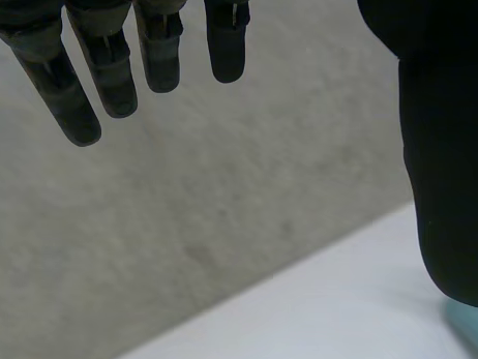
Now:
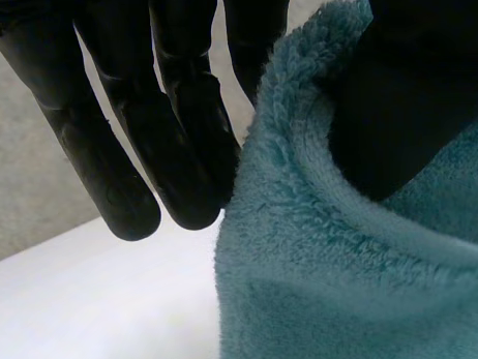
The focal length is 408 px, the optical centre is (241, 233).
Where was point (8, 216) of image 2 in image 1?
out of view
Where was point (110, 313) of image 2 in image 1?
out of view
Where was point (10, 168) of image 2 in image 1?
[10, 330]
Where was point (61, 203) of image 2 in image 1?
out of view
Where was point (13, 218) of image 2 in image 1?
out of view
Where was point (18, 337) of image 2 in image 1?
out of view
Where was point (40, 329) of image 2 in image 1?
out of view
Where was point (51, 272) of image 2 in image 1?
out of view
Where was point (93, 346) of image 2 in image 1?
out of view
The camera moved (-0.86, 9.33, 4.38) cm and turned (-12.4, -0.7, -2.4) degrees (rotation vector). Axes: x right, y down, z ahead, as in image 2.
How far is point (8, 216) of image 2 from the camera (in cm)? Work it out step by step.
Same point in image 1: out of view, so can't triangulate
Depth by eye ≈ 60.6 cm
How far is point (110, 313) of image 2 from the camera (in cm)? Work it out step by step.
Same point in image 1: out of view, so can't triangulate
Depth by eye ≈ 38.7 cm
